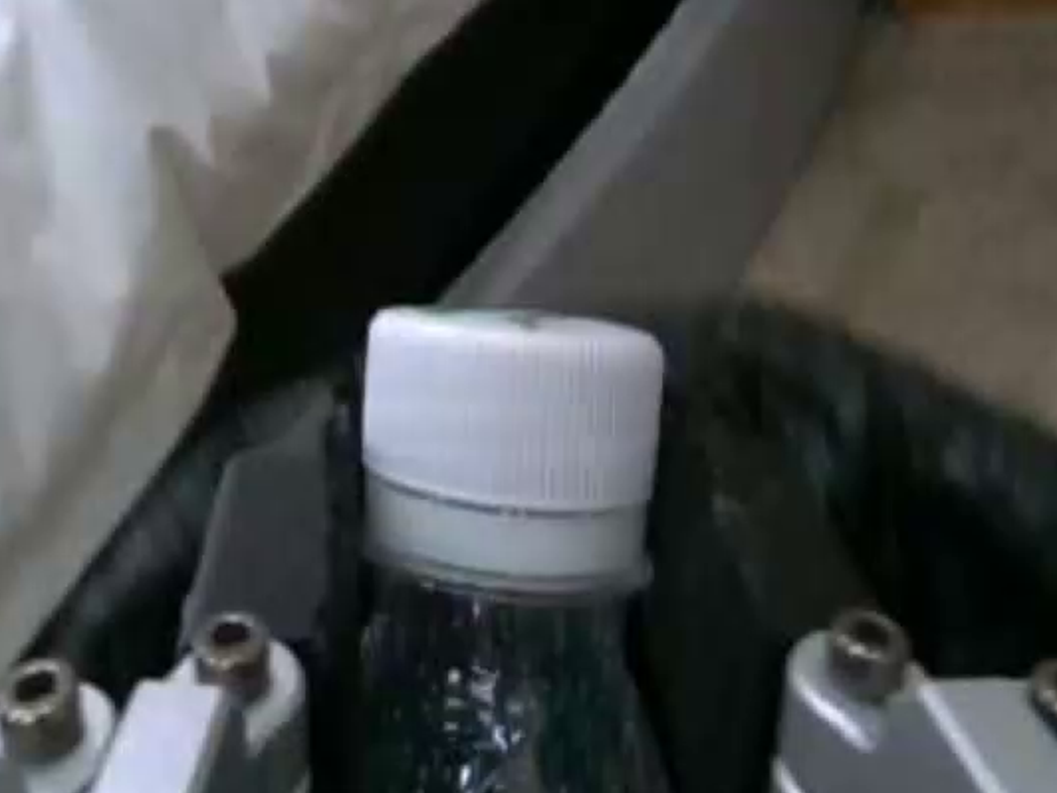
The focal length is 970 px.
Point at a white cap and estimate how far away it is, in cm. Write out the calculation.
Location: (514, 423)
Edges: (361, 436), (655, 462)
Apparent size = √((655 - 361)² + (462 - 436)²) = 295 px
Physical size ≈ 3.5 cm
Depth = focal length × physical size / apparent size = 970 × 3.5 / 295 = 11.5 cm
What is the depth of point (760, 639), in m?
0.087
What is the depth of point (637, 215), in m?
0.798
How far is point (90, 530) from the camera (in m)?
0.567
